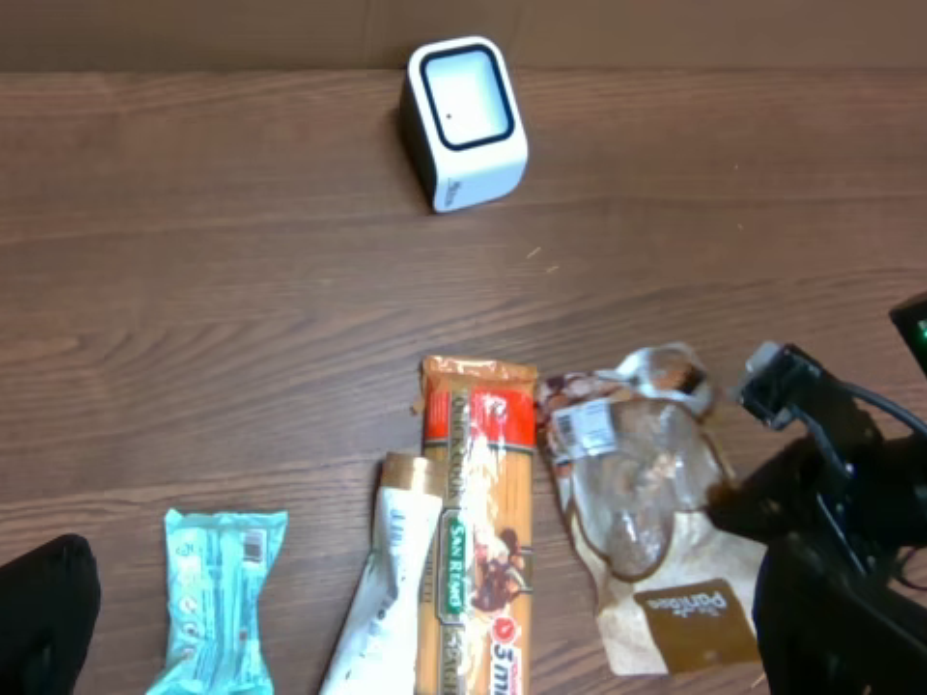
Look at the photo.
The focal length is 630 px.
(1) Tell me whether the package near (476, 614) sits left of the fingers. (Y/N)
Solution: N
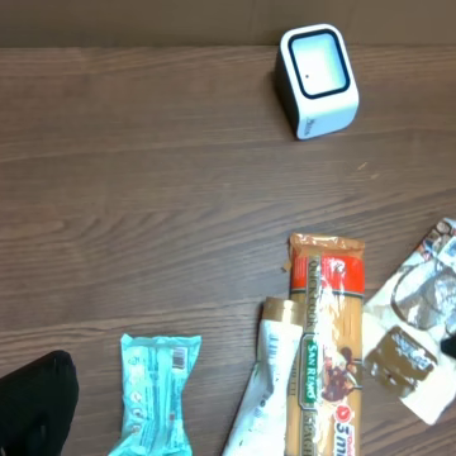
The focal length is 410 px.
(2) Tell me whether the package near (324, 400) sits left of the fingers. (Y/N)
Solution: N
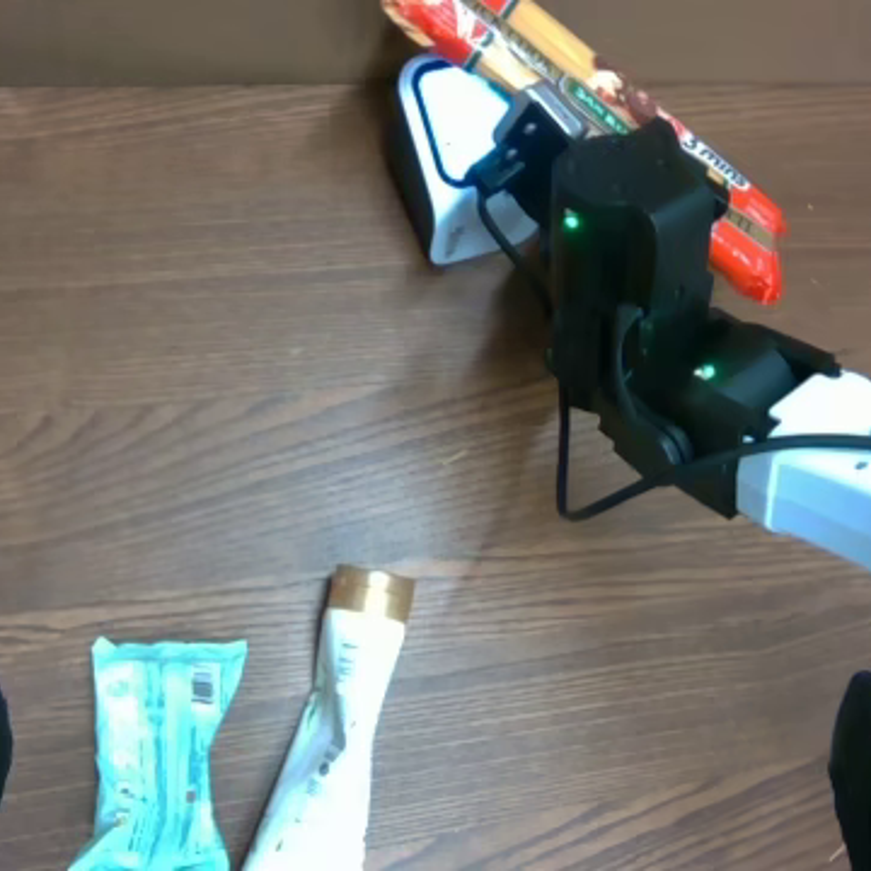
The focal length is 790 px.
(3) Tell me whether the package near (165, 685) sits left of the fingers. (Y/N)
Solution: Y
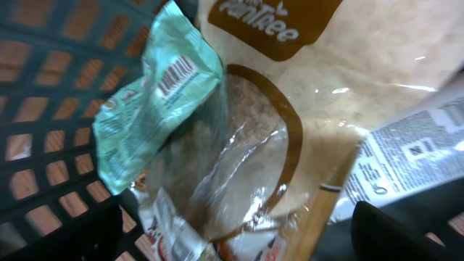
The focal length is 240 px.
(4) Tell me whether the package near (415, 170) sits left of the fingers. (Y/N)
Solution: N
